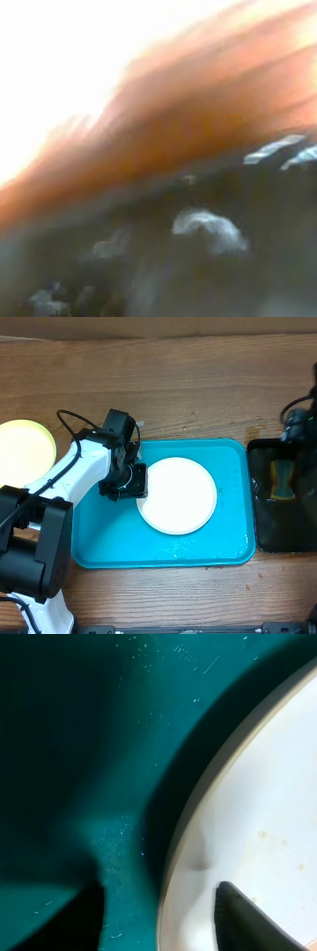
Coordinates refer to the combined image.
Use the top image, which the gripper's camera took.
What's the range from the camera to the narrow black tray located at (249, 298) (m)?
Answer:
0.173
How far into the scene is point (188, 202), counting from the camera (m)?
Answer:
0.168
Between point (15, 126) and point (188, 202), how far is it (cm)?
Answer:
5.4
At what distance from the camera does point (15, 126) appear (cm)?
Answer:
16.7
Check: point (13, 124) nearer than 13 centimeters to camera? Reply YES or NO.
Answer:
NO
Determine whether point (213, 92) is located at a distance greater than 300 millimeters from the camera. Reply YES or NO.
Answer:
NO
